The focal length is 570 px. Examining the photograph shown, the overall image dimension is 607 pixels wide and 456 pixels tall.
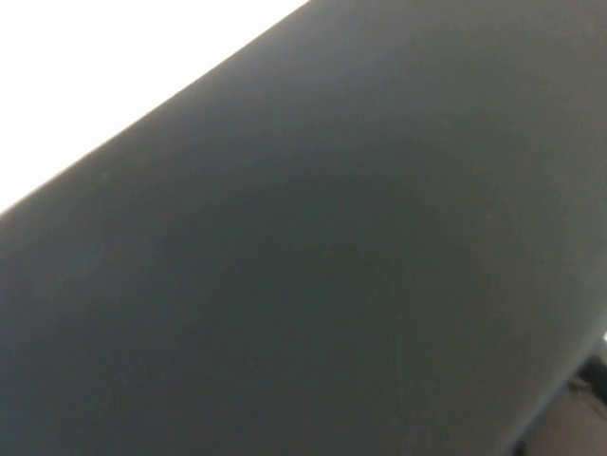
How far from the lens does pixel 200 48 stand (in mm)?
134

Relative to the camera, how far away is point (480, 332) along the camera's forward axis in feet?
0.327

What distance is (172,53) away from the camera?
5.23 inches

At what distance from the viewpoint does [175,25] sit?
13.5 centimetres
